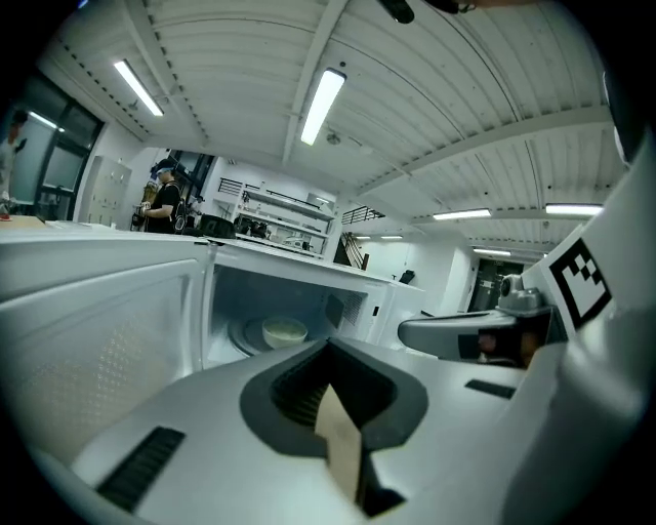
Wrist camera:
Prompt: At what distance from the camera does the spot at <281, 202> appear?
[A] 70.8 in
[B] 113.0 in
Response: [B]

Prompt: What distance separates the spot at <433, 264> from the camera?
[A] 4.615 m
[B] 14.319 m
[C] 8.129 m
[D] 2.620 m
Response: [A]

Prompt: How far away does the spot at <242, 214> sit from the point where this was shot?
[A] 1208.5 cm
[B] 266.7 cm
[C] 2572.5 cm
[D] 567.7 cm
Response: [B]

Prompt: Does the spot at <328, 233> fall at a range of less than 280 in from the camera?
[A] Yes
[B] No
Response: [A]

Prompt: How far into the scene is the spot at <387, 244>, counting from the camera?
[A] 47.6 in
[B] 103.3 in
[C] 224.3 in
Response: [C]

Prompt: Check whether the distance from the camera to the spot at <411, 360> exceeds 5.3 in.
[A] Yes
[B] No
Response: [B]

